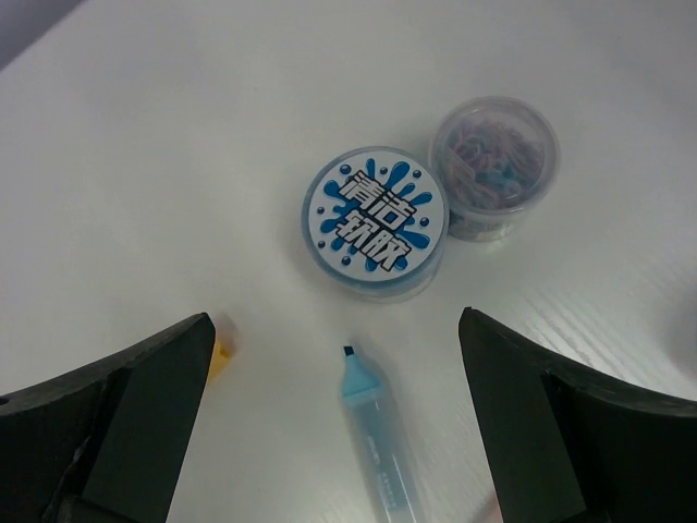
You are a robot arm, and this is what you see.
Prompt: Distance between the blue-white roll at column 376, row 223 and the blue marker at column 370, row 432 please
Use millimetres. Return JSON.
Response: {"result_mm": 110}

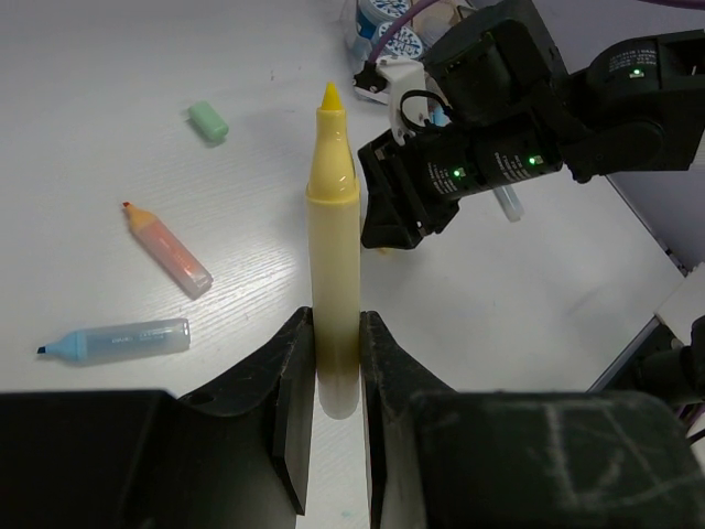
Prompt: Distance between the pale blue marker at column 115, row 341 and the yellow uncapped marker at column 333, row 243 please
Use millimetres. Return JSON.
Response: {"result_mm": 275}

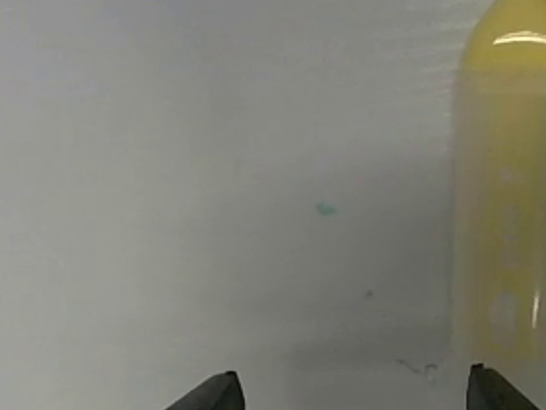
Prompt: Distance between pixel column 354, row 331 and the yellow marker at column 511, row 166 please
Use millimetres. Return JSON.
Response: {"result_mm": 54}

